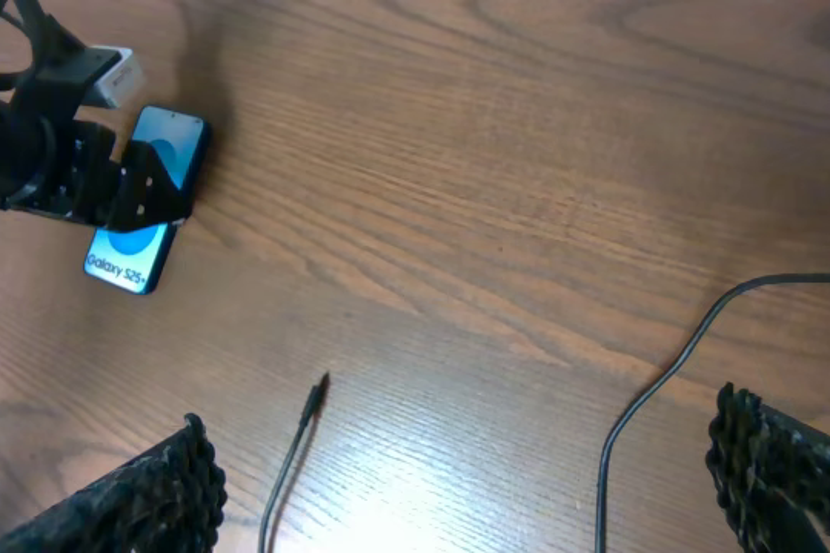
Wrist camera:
Q: Would the gripper still be short of the phone at (126, 254) after advancing 40 cm in the direction it points? Write 1 for yes and 0 for no.
A: 0
Q: right shift needed to reach the phone at (126, 254)? Write 1 for yes and 0 for no.
A: 0
